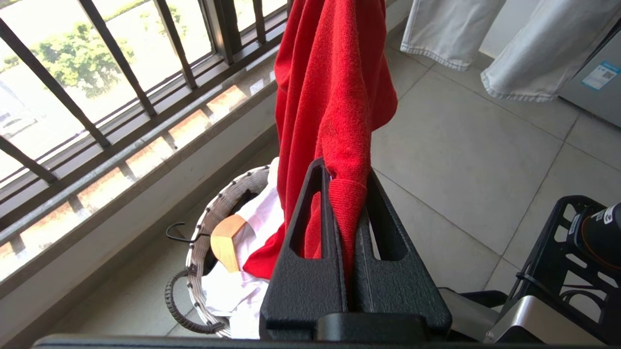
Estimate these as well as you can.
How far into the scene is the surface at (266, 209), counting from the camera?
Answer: It's about 67.2 cm away.
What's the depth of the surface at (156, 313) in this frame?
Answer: About 88.1 cm.
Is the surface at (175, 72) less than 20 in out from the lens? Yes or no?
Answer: No.
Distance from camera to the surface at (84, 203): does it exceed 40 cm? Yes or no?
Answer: Yes.
